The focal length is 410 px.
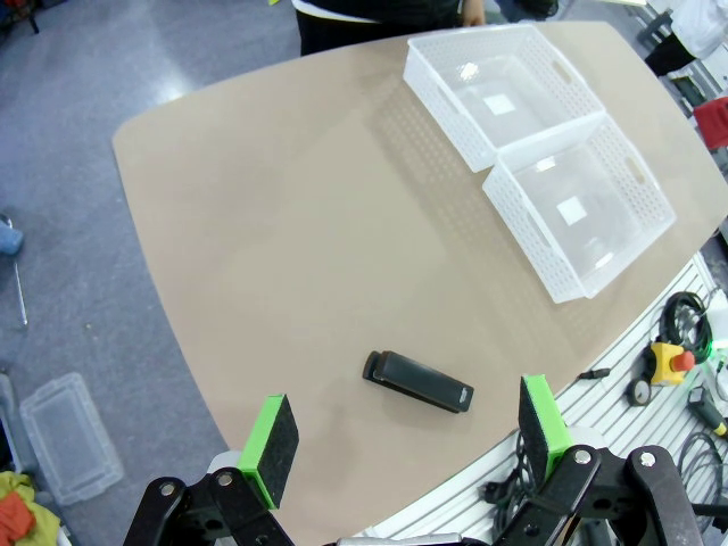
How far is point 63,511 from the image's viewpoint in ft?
3.30

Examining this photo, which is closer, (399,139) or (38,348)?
(399,139)

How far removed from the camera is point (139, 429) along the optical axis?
46.28 inches

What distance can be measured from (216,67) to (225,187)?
1.52 metres

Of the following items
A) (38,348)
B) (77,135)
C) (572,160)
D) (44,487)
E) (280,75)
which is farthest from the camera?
(77,135)

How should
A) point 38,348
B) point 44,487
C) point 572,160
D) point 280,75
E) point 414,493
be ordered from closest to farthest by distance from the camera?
1. point 414,493
2. point 280,75
3. point 572,160
4. point 44,487
5. point 38,348

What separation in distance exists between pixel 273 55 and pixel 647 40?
3.08m

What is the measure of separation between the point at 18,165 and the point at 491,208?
1965 mm

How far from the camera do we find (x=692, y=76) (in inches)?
95.31

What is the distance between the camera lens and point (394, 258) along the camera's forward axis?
0.50 m

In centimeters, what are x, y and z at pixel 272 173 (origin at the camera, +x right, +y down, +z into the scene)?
(-11.6, -13.3, 49.8)

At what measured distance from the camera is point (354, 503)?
0.40m

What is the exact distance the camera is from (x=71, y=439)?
3.590 feet

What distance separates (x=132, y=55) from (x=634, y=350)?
7.490 feet

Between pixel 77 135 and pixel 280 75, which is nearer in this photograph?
pixel 280 75

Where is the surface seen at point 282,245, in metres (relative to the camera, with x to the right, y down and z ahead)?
(-0.096, -0.041, 0.474)

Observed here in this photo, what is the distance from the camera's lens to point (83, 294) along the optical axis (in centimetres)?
126.9

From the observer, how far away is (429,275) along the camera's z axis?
49.8cm

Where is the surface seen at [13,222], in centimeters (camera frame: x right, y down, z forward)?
(-148.7, -24.3, 127.5)

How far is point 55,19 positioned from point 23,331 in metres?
1.93

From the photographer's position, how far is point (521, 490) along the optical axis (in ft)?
1.79

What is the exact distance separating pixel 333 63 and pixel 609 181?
0.50m

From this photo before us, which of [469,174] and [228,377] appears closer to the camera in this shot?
[228,377]
